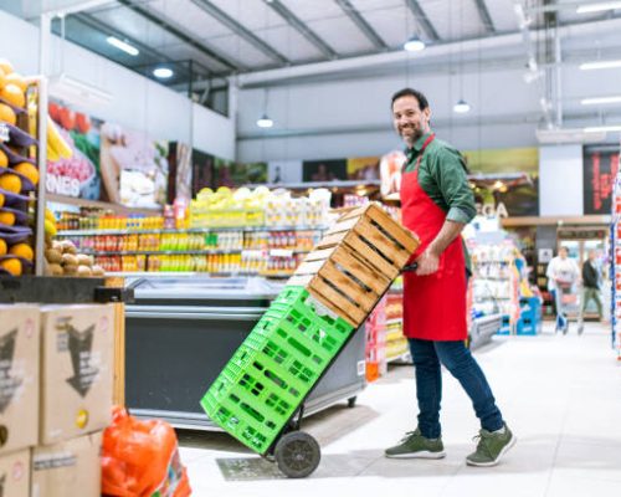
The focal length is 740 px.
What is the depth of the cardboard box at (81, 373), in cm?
188.7
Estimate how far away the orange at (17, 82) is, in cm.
273.2
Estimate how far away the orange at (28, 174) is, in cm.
265.8
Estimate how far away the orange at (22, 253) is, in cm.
261.1
